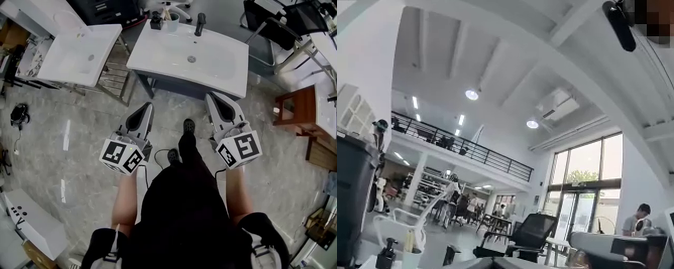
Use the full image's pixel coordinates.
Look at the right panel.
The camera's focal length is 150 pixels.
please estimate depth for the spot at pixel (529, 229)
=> About 133.3 centimetres.
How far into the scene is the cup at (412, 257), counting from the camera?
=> About 38.4 centimetres.
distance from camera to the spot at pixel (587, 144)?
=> About 545.5 centimetres.
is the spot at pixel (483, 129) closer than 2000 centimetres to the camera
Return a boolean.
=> True
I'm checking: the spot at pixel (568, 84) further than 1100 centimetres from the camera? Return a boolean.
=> False
